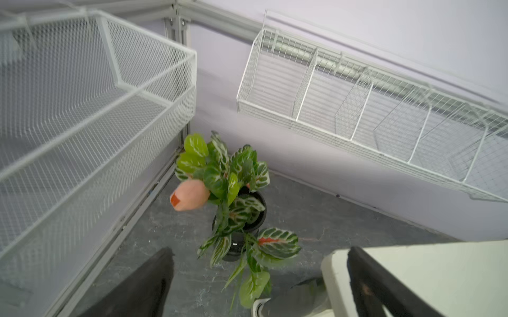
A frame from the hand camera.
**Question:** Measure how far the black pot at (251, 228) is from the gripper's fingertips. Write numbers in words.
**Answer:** Nine inches

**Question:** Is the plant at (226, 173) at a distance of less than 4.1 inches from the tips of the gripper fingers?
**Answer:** No

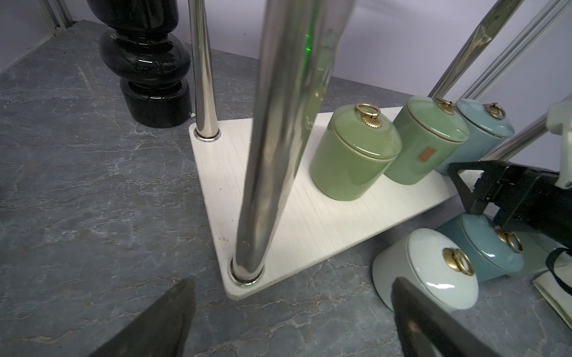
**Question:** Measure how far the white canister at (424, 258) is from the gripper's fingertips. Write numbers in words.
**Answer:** Seven inches

